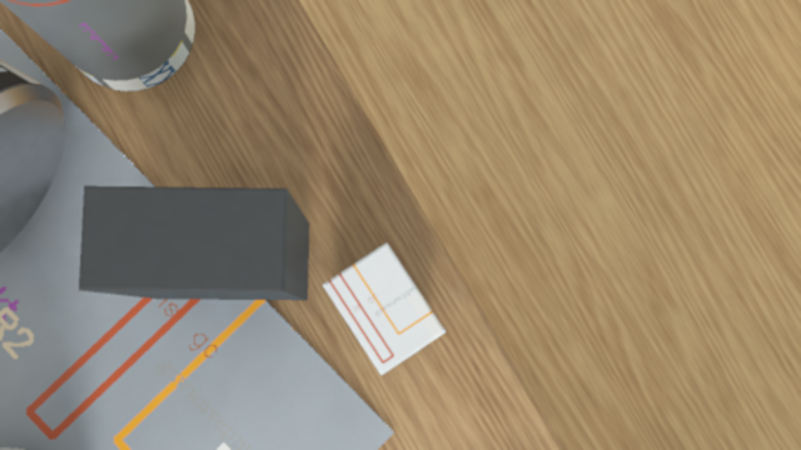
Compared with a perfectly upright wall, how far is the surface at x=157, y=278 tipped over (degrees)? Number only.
90
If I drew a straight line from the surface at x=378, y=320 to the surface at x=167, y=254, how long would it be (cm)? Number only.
6.8
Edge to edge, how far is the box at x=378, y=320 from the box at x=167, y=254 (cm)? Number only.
1.1
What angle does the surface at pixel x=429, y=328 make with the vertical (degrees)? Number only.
89
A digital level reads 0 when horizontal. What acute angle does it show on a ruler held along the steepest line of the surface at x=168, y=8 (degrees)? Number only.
90
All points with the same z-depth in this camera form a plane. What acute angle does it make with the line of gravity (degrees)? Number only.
83
